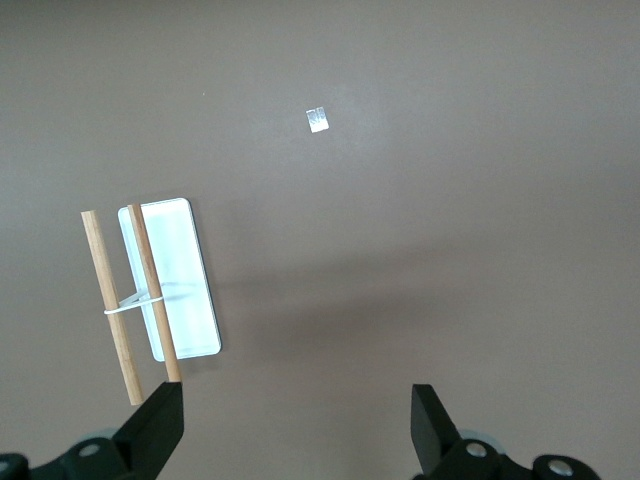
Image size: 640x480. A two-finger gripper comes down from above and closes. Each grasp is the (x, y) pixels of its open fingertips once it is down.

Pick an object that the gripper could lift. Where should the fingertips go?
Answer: [[101, 302], [154, 328]]

